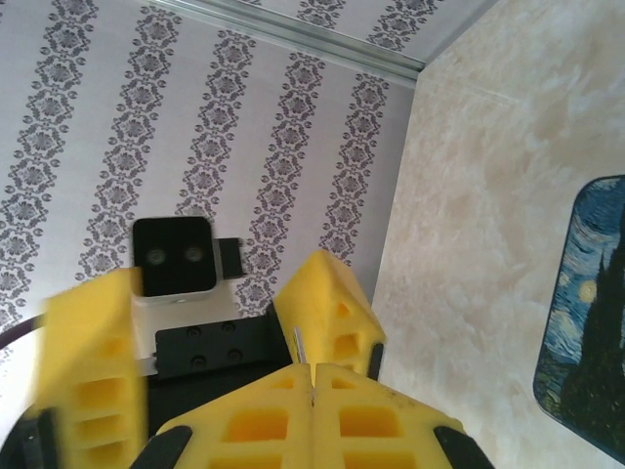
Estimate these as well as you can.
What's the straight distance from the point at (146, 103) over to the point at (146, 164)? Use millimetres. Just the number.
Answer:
109
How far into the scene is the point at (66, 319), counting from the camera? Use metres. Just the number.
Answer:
0.103
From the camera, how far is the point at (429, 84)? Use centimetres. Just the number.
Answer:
64.7
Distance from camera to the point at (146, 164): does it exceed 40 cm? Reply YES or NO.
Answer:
YES
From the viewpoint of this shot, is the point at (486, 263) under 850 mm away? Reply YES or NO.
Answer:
YES
